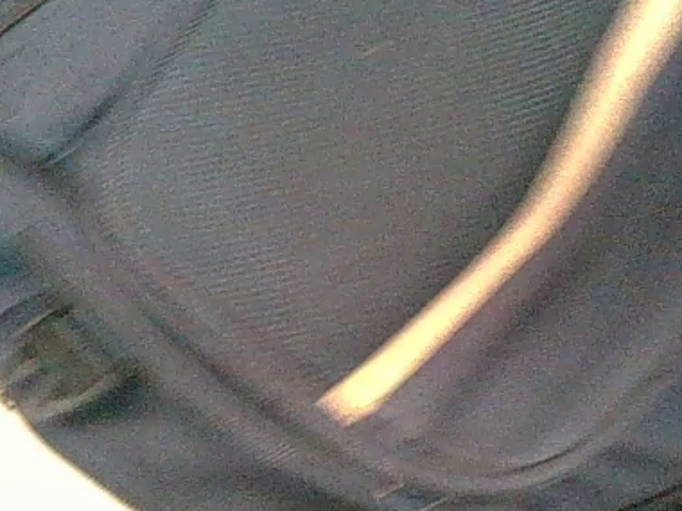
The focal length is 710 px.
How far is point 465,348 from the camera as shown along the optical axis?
0.540ft

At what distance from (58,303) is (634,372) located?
154mm

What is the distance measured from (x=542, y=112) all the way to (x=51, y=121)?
13.8 cm

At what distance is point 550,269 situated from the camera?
0.161 meters

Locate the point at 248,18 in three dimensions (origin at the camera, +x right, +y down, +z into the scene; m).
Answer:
(-0.024, -0.062, 0.193)

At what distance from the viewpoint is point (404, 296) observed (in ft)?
0.556

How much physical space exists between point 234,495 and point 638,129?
13.6 centimetres

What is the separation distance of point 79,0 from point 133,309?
94 millimetres

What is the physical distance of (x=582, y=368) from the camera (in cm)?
16.3

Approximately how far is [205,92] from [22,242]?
0.228 feet

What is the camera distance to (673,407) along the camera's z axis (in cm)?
15.7

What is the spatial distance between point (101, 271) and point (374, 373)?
0.265 ft

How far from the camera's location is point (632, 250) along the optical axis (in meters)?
0.161

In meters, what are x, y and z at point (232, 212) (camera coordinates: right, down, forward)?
(-0.028, -0.011, 0.184)

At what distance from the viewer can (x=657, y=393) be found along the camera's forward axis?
158mm

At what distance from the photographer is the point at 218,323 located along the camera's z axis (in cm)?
18.0

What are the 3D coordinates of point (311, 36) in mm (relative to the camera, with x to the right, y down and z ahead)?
(-7, -55, 186)

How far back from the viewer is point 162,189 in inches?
7.56
